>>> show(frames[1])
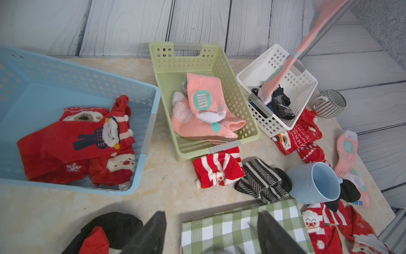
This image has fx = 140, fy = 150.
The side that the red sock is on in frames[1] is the left.
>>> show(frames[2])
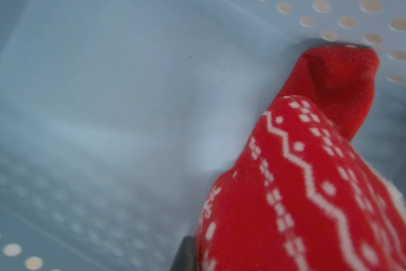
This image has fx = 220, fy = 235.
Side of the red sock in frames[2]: right.
